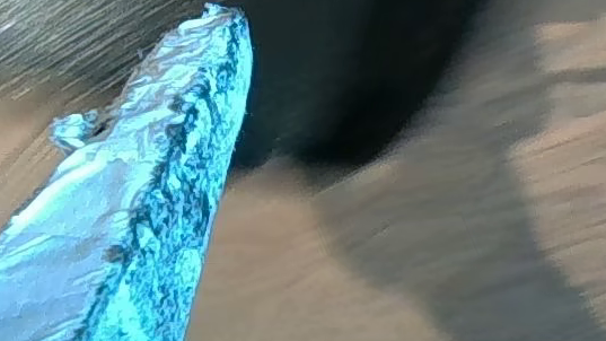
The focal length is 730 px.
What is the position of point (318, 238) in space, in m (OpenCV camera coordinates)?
(0.009, 0.037, 0.414)

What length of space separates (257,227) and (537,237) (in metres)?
0.15

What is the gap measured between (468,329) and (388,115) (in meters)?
0.17

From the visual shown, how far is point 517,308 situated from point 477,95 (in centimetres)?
16.4

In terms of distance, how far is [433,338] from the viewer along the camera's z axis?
1.526ft

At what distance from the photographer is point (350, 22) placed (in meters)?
0.32

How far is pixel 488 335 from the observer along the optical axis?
0.46m

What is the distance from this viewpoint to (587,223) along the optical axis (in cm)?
39.4

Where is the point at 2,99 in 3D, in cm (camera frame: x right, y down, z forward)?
(-13.6, -3.4, 37.0)

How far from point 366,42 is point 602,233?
0.18 m

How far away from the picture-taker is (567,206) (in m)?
0.39

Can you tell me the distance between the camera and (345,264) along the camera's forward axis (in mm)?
426

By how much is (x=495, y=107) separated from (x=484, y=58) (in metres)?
0.03

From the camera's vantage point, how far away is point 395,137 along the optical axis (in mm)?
364

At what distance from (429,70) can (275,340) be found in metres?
0.21

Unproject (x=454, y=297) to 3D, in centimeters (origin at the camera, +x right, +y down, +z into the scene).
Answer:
(9.0, 7.6, 43.9)

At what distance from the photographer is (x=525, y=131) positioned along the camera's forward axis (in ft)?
1.17

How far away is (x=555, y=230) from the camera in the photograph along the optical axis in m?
0.40
